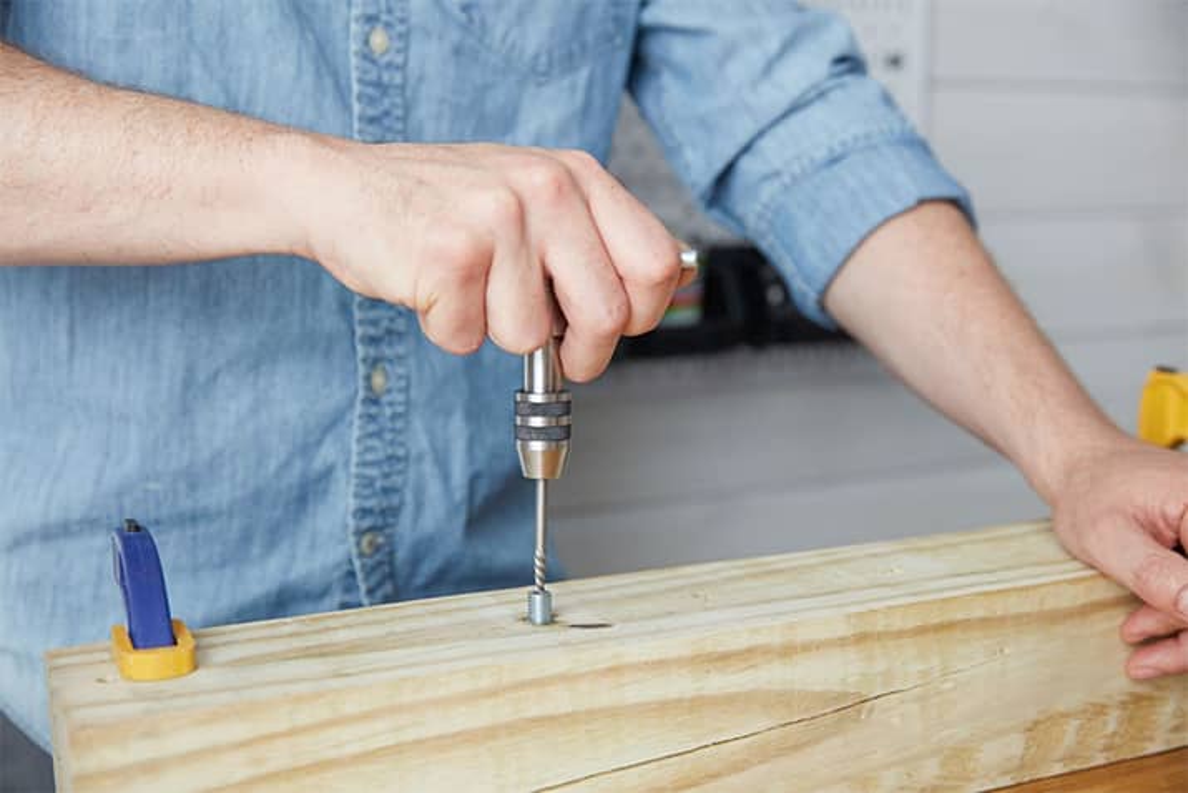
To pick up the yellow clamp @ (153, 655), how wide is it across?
I'd put it at 2.6 cm.

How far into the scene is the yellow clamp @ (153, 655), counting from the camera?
64.4 cm, roughly.

